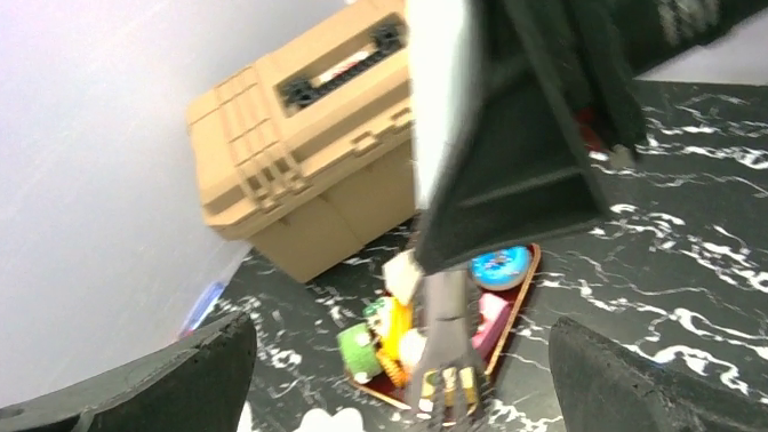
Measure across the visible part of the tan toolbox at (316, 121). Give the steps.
Actual size ≈ 26.7 cm
Edges: (274, 52), (383, 232)
Apparent size = √((383 − 274)² + (232 − 52)²) = 210 px
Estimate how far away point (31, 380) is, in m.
0.599
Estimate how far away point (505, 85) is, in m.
0.159
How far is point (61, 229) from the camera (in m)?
0.591
